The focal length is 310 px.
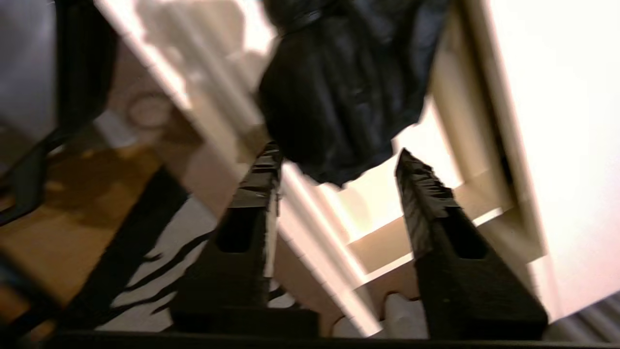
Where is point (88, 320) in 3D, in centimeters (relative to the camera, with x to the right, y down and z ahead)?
(-56.3, 36.7, 78.6)

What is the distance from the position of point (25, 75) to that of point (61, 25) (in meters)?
0.067

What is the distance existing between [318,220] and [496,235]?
0.205 m

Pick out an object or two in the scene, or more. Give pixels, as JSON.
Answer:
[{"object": "bunched canopy", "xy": [339, 91]}]

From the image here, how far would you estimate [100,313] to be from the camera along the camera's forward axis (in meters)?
0.783

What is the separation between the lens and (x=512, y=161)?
27.6 cm

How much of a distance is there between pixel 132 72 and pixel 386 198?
50.3 centimetres

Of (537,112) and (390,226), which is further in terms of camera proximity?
(390,226)

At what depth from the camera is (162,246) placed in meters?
0.727

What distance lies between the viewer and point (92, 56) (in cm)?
41.1

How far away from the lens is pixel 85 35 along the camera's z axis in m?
0.374

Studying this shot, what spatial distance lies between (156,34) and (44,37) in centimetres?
17.5

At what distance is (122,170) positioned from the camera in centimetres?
63.7

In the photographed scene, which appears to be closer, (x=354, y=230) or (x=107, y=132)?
(x=354, y=230)

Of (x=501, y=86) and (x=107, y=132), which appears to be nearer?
(x=501, y=86)

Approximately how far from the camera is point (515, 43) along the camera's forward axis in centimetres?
21.9

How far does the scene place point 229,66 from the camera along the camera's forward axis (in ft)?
1.028

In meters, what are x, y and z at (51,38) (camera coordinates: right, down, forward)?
(-0.267, -0.141, 0.320)
